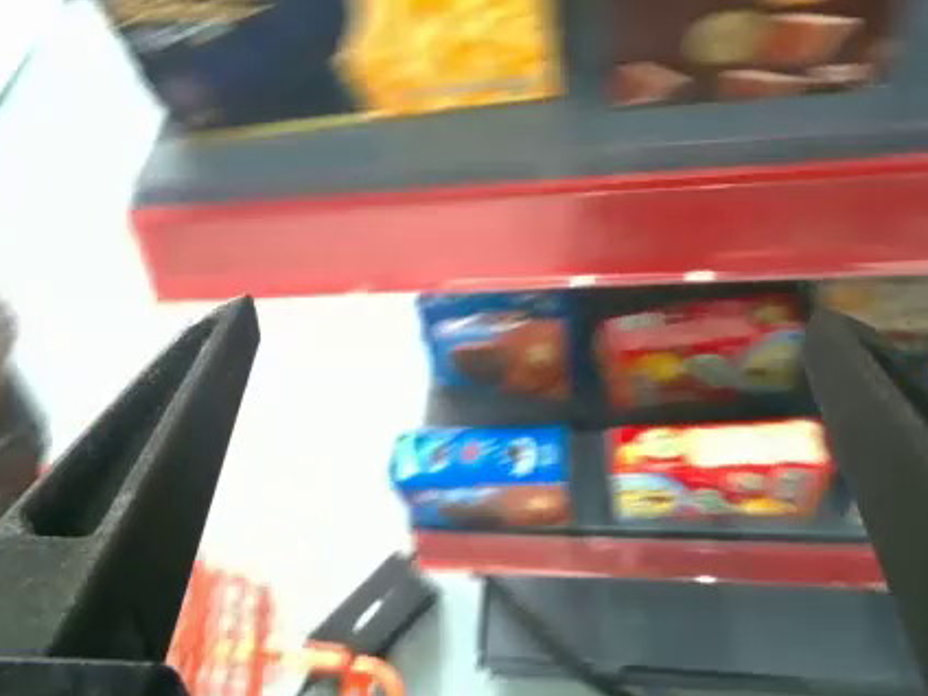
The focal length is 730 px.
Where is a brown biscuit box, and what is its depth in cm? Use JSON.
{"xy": [727, 31], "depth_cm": 20.3}
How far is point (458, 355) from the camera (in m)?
0.625
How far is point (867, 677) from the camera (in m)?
0.816
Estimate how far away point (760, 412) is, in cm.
60.2
